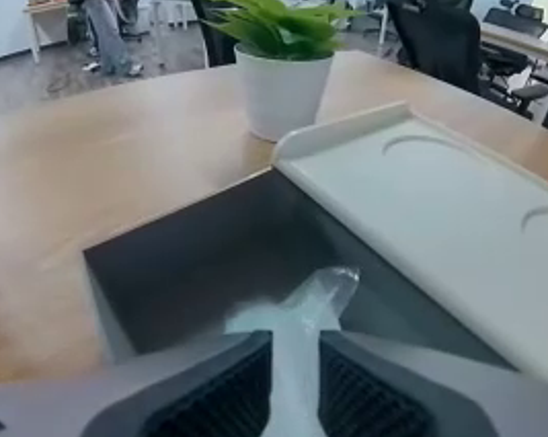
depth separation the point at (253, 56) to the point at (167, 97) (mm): 146
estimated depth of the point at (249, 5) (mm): 244
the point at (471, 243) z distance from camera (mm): 148
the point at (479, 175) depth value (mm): 190
